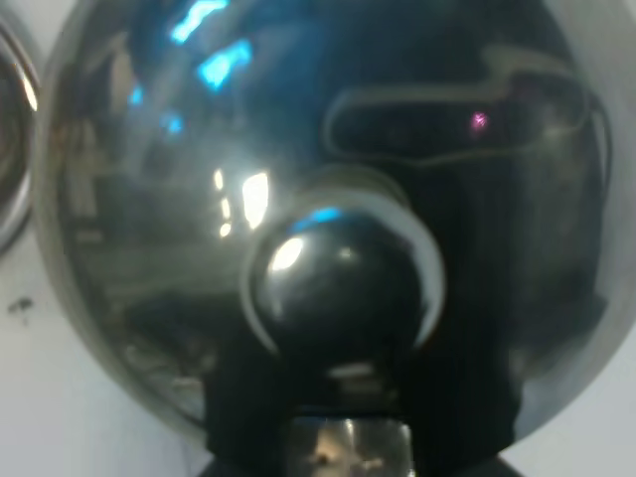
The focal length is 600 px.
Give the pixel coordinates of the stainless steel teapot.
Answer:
(299,199)

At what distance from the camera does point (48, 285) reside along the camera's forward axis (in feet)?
0.61

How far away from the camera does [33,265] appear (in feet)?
0.60

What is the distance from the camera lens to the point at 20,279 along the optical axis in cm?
18.2

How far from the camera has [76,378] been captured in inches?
7.77

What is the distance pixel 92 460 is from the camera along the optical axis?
8.16 inches

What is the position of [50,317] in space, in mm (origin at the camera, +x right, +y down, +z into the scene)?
(-83, 23, 189)

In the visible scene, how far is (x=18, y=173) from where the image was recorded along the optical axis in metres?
0.18

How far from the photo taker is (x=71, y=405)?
199 millimetres

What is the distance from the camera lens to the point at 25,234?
0.18 m
